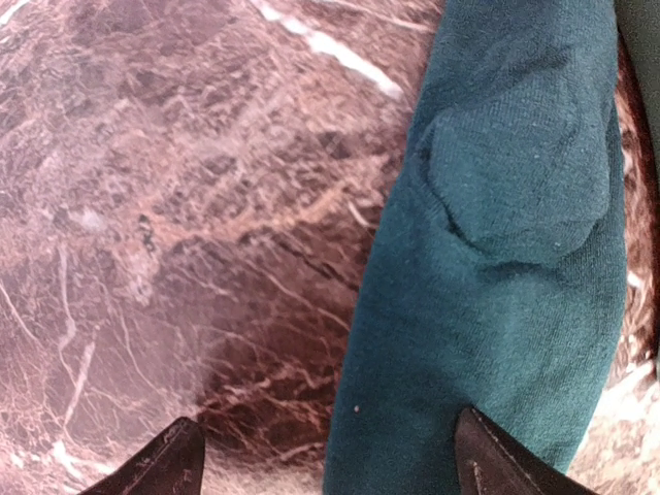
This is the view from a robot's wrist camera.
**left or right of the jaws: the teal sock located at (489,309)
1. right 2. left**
1

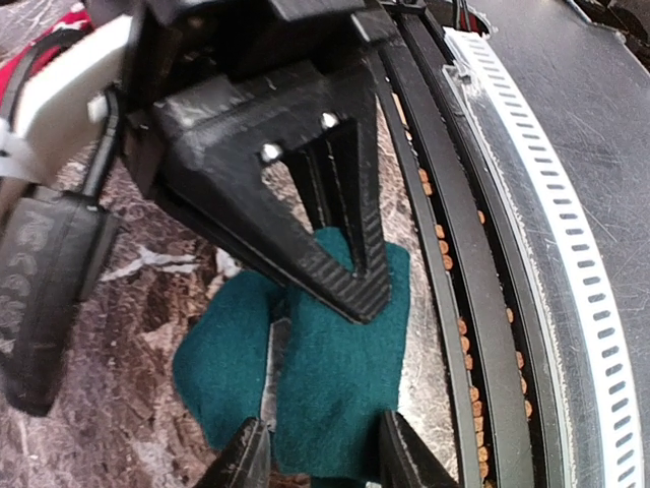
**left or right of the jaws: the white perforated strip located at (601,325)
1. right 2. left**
1

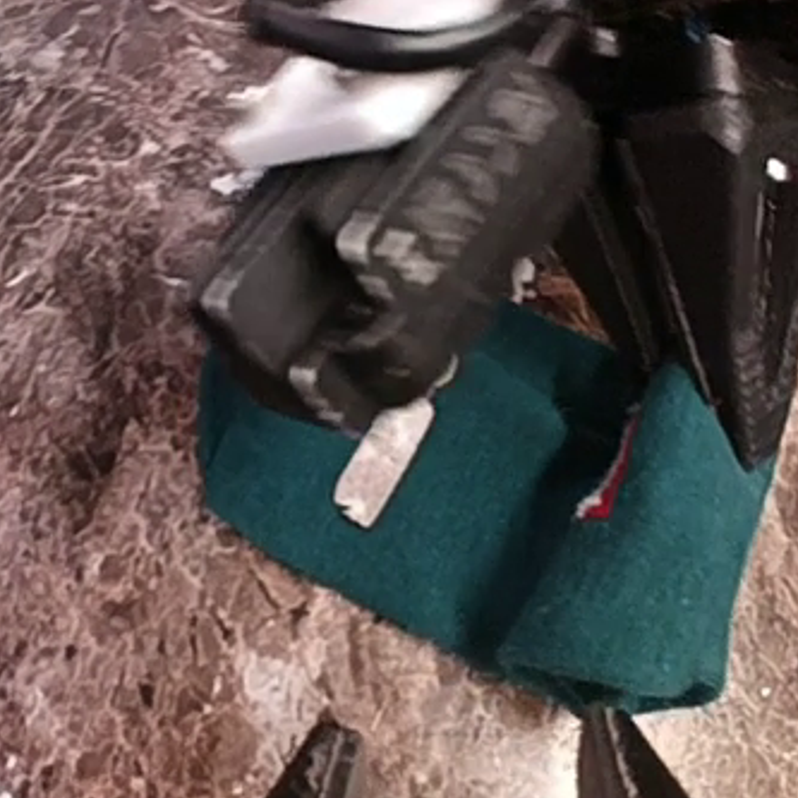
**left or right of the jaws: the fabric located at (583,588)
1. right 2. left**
1

